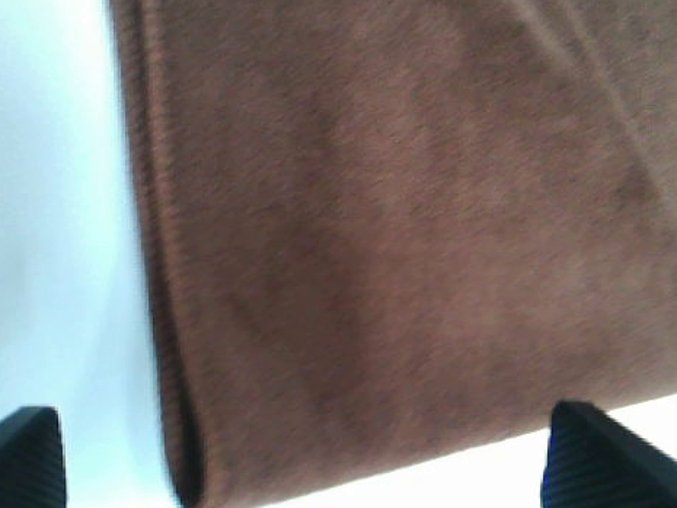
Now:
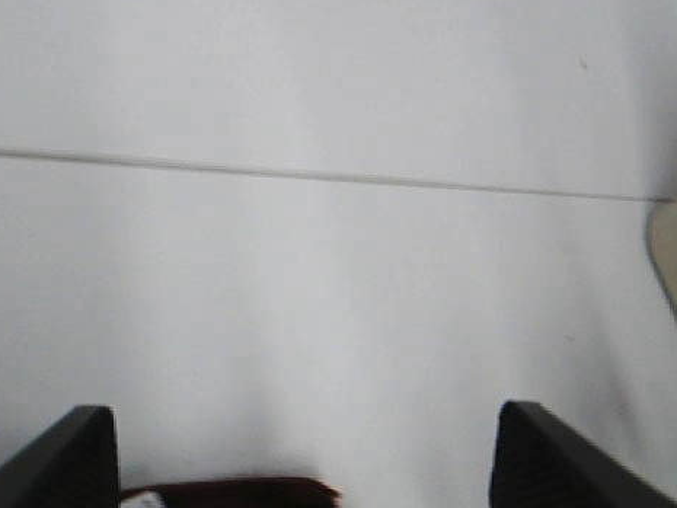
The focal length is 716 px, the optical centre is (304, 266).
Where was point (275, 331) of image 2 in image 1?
out of view
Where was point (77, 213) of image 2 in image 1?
out of view
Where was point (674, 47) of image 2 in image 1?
out of view
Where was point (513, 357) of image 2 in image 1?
out of view
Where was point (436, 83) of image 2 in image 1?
out of view
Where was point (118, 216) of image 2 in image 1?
out of view
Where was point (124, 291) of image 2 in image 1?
out of view
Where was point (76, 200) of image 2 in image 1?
out of view
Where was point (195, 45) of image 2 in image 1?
out of view
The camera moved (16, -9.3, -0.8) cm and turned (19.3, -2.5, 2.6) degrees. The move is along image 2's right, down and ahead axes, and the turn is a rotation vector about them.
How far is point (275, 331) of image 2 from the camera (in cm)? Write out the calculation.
In image 1: out of view, so can't triangulate
Estimated depth ≈ 32.0 cm
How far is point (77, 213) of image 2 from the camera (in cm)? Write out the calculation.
In image 1: out of view, so can't triangulate
Estimated depth ≈ 29.4 cm
